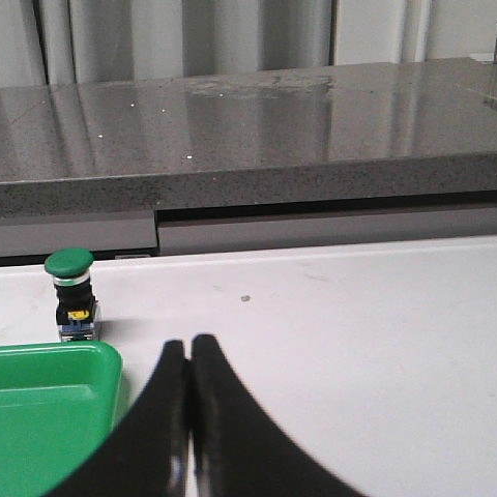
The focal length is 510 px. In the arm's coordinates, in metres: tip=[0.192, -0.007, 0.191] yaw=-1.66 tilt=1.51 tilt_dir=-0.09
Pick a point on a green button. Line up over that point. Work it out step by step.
Green button: pixel (67, 263)
Where the gripper would land: below the image
Gap right in the image ≈ -0.102 m
Gap up in the image ≈ 0.261 m
Image right, in the arm's axes = (cos(yaw), sin(yaw)) = (cos(-1.66), sin(-1.66)) = (-0.089, -0.996)
Image up, in the arm's axes = (-sin(yaw), cos(yaw)) = (0.996, -0.089)
Move = gap right * image right + gap up * image up = -0.102 * (-0.089, -0.996) + 0.261 * (0.996, -0.089) = (0.269, 0.078) m
New position = tip + move = (0.192, -0.007) + (0.269, 0.078) = (0.461, 0.071) m
Distance to move = sqrt(0.269^2 + 0.078^2) = 0.280 m
Lined up before the move (within 0.02 m)? 0.280 >= 0.02, so no
